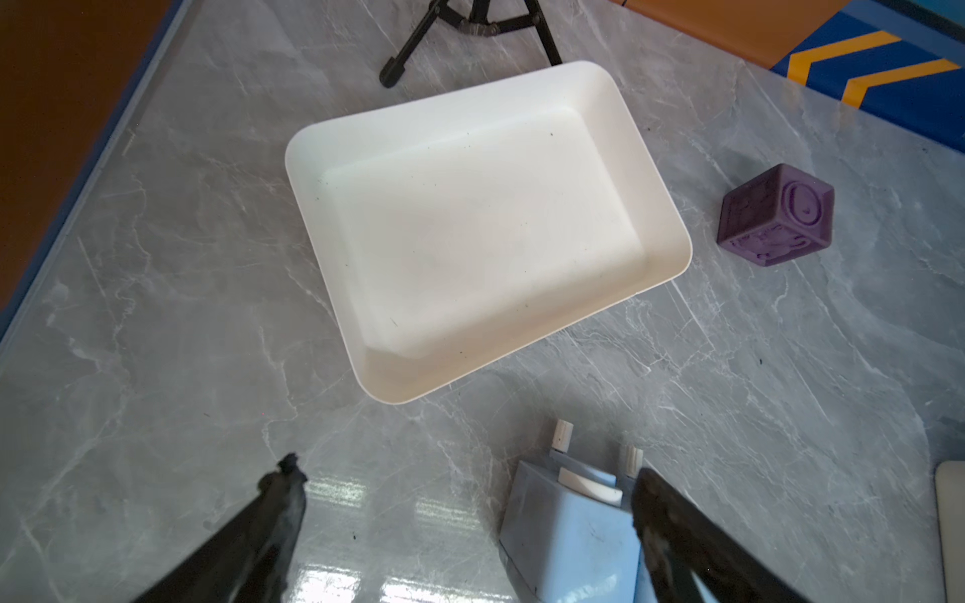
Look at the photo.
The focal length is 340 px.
[request] What planar move lines the claw up with the white tray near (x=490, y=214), no forward motion? Answer in centimeters.
[reply] Right by 1.5 cm, up by 1.8 cm
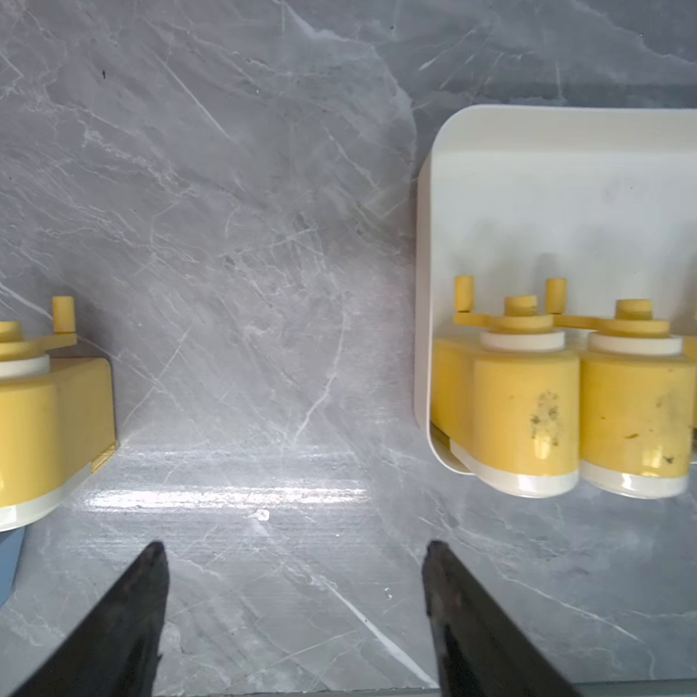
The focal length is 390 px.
[request] What planar move lines the claw up with the cream plastic tray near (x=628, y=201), no forward motion?
1. left by 21.1 cm, down by 5.0 cm
2. right by 21.1 cm, up by 5.0 cm
3. right by 21.1 cm, down by 5.0 cm
4. left by 21.1 cm, up by 5.0 cm
[reply] 2
